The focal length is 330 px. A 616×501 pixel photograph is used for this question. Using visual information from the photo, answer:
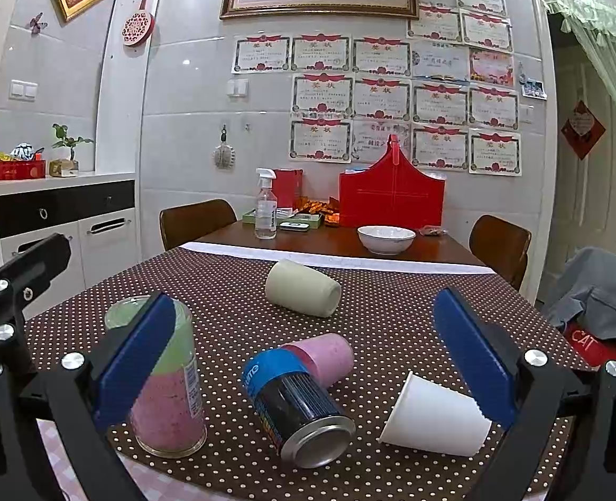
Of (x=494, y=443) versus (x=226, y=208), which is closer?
(x=494, y=443)

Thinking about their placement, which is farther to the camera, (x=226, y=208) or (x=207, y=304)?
(x=226, y=208)

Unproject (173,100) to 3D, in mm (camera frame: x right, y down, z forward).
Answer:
(-692, -739, 1432)

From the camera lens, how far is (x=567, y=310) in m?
0.58

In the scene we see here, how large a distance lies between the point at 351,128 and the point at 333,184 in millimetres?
262

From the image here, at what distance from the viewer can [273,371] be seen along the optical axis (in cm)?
27.9

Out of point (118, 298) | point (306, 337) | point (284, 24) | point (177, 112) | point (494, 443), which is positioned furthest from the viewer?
point (177, 112)

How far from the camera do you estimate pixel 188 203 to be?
5.093 feet

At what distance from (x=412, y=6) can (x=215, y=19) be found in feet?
3.21

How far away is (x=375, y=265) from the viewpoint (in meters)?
0.79

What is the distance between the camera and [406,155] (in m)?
1.34

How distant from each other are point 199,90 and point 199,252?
39.69 inches

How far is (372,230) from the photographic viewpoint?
980mm

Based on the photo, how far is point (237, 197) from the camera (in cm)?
150.7

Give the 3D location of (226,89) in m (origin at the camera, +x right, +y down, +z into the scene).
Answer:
(-0.391, -0.752, 1.381)

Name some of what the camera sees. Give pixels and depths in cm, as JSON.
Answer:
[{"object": "blue can", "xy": [297, 407], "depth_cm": 23.5}, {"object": "cream cup", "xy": [303, 288], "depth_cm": 50.4}, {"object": "white paper cup", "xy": [434, 415], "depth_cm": 23.0}, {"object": "white bowl", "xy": [387, 239], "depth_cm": 85.6}, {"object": "pink cup", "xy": [329, 357], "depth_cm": 32.8}]

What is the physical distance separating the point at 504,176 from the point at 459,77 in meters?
0.51

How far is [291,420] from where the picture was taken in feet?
0.74
